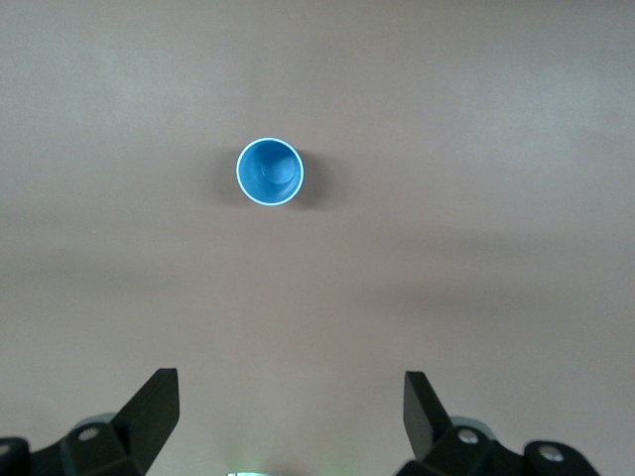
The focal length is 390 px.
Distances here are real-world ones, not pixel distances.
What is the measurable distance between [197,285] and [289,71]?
33.7cm

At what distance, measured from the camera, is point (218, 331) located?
0.607 m

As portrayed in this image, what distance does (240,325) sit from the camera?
0.604 metres

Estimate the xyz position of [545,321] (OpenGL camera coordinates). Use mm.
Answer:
(359, -131, -608)

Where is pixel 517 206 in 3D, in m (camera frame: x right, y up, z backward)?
(0.291, 0.048, -0.563)

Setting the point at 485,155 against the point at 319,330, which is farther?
the point at 319,330

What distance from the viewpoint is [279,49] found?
50.9 cm

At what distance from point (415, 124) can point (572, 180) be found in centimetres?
24.8

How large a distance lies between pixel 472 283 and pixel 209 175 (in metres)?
0.426

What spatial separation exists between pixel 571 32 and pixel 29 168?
2.527 ft

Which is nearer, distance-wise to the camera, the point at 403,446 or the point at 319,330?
the point at 319,330

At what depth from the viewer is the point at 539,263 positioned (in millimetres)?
584

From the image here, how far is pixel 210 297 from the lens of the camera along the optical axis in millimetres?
592

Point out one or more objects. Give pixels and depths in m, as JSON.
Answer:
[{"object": "cup", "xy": [271, 172], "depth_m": 0.547}]

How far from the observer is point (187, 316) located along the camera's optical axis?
23.62 inches

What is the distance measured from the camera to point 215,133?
21.03 inches

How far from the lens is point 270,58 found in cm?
51.1
